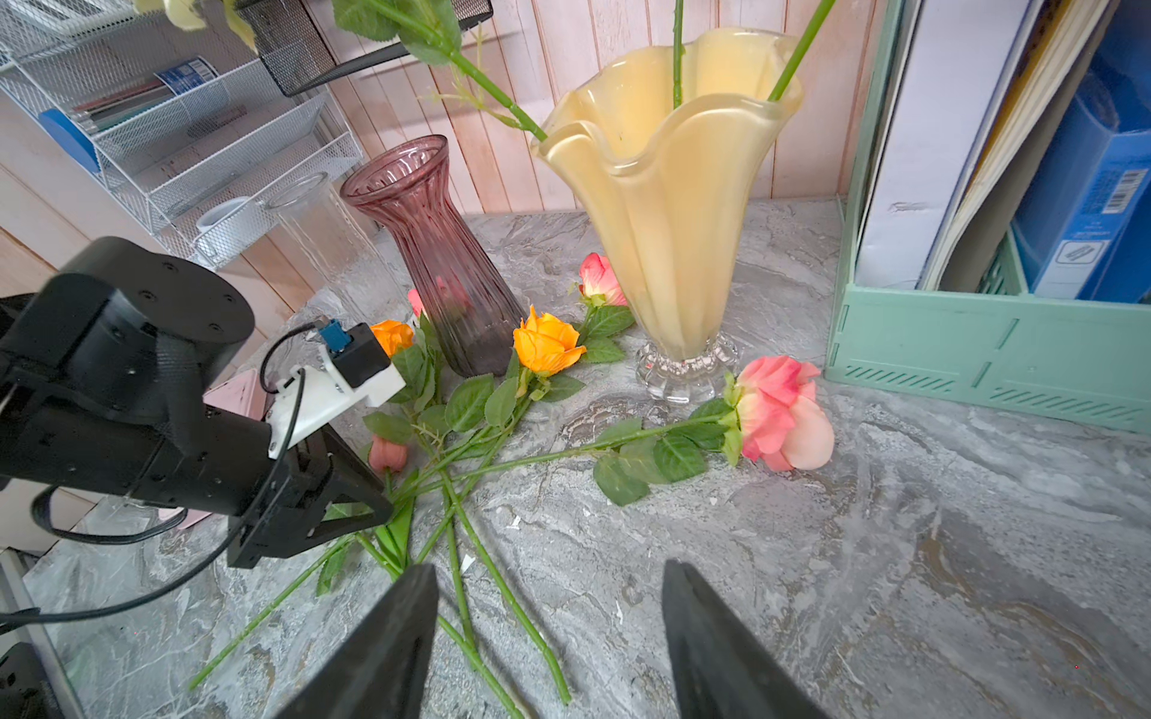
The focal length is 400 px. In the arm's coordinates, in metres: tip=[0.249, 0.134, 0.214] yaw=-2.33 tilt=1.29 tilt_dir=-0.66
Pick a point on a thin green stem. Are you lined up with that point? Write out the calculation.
Thin green stem: at (485, 558)
Where the gripper would land if it went straight down: (666, 715)
Error right in the image ~ -0.123 m
Error up in the image ~ 0.093 m
Image right, in the arm's axes = (cos(yaw), sin(yaw)) = (cos(-2.33), sin(-2.33)) = (-0.688, -0.725)
Image up, in the arm's axes = (-sin(yaw), cos(yaw)) = (0.725, -0.688)
Move = error right * image right + error up * image up = -0.123 * (-0.688, -0.725) + 0.093 * (0.725, -0.688) = (0.152, 0.025) m
New position = tip + move = (0.249, 0.134) + (0.152, 0.025) = (0.401, 0.159) m
Length of the move = sqrt(0.152**2 + 0.025**2) = 0.154 m
Lined up (within 0.02 m)? 0.154 >= 0.02, so no
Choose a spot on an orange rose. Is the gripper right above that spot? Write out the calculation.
Orange rose: at (549, 353)
Where the gripper would land if it went straight down: (666, 715)
Error right in the image ~ -0.058 m
Error up in the image ~ 0.248 m
Image right, in the arm's axes = (cos(yaw), sin(yaw)) = (cos(-2.33), sin(-2.33)) = (-0.688, -0.725)
Image up, in the arm's axes = (-sin(yaw), cos(yaw)) = (0.725, -0.688)
Move = error right * image right + error up * image up = -0.058 * (-0.688, -0.725) + 0.248 * (0.725, -0.688) = (0.220, -0.129) m
New position = tip + move = (0.249, 0.134) + (0.220, -0.129) = (0.469, 0.005) m
Length of the move = sqrt(0.220**2 + (-0.129)**2) = 0.255 m
Lined up (within 0.02 m)? 0.255 >= 0.02, so no
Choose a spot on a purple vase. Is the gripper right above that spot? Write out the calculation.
Purple vase: at (397, 190)
Where the gripper would land if it went straight down: (666, 715)
Error right in the image ~ -0.124 m
Error up in the image ~ 0.271 m
Image right, in the arm's axes = (cos(yaw), sin(yaw)) = (cos(-2.33), sin(-2.33)) = (-0.688, -0.725)
Image up, in the arm's axes = (-sin(yaw), cos(yaw)) = (0.725, -0.688)
Move = error right * image right + error up * image up = -0.124 * (-0.688, -0.725) + 0.271 * (0.725, -0.688) = (0.282, -0.097) m
New position = tip + move = (0.249, 0.134) + (0.282, -0.097) = (0.531, 0.037) m
Length of the move = sqrt(0.282**2 + (-0.097)**2) = 0.298 m
Lined up (within 0.02 m)? 0.298 >= 0.02, so no
